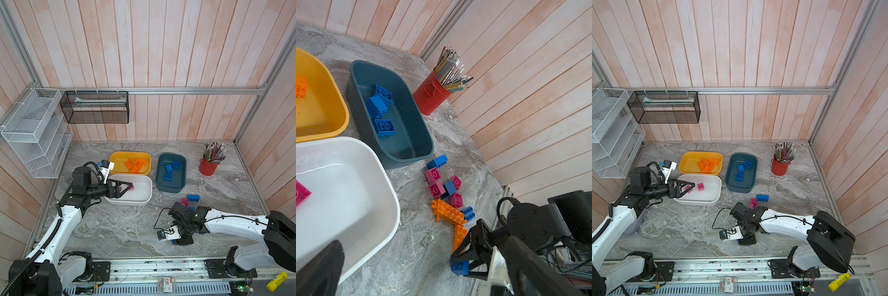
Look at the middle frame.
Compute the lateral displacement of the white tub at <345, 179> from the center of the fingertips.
About 5.4 in left, I think.
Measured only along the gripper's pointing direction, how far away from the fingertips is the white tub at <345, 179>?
7.3 in from the fingertips.
